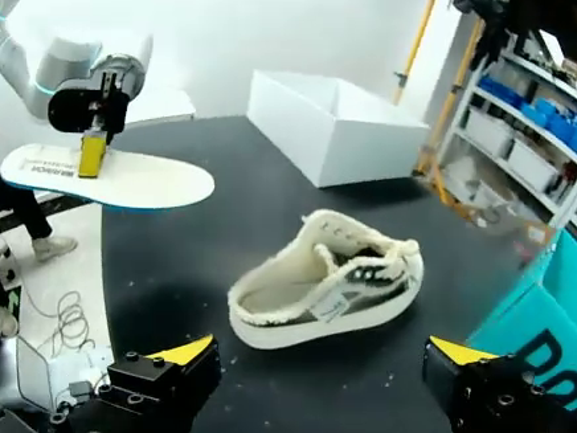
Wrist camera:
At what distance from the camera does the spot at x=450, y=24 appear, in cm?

153.5 cm

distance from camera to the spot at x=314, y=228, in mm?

299 mm

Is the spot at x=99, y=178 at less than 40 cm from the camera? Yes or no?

yes

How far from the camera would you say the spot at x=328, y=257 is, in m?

0.276 m

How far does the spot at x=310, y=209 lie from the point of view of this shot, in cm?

47.0 cm

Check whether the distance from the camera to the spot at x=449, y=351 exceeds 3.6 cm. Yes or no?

yes

